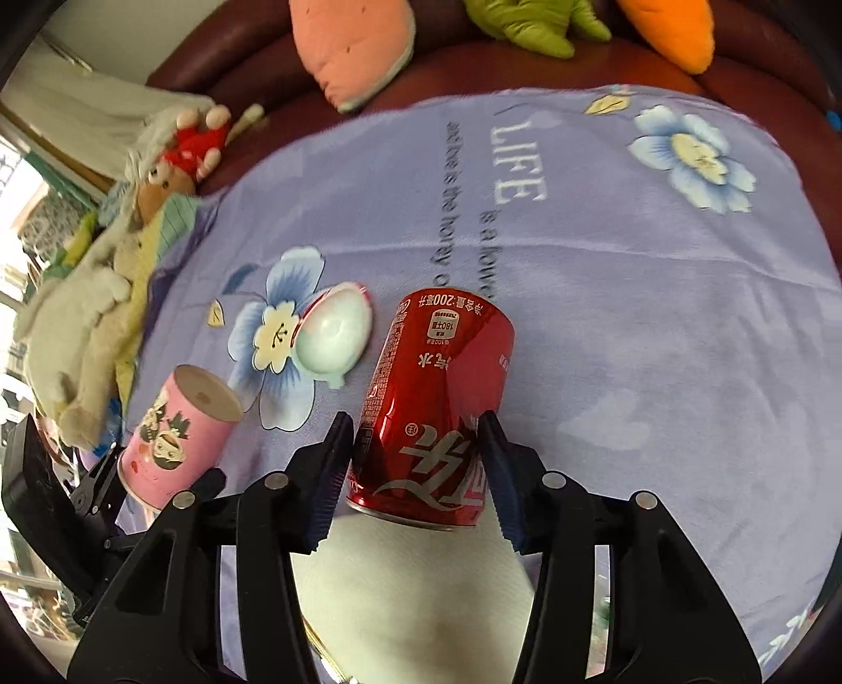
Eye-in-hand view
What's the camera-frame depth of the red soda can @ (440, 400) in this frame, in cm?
Roughly 11.2 cm from the viewpoint.

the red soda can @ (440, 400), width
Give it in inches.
About 1.7 in, judging by the image.

